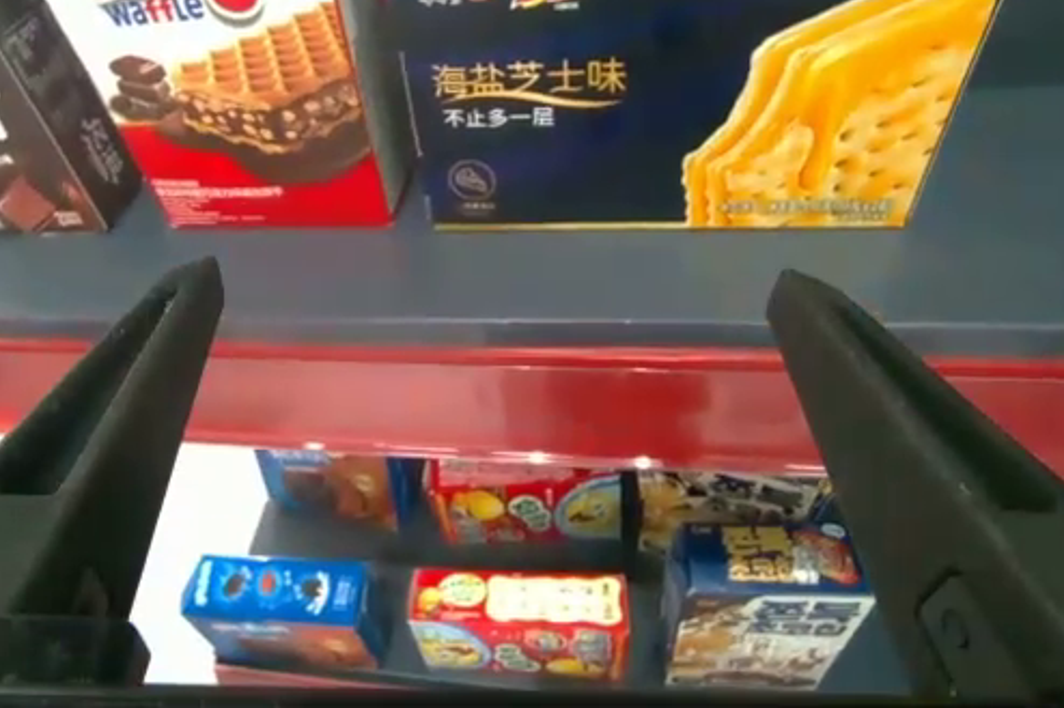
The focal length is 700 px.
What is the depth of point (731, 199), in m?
0.23
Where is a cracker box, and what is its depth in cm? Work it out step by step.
Pixel: (498, 620)
Opposite edges: (411, 615), (628, 628)
Apparent size = √((628 − 411)² + (628 − 615)²) = 217 px
True size ≈ 14.5 cm
Distance = focal length × true size / apparent size = 700 × 14.5 / 217 = 46.8 cm
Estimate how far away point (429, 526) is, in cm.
60.6
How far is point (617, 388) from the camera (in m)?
0.21
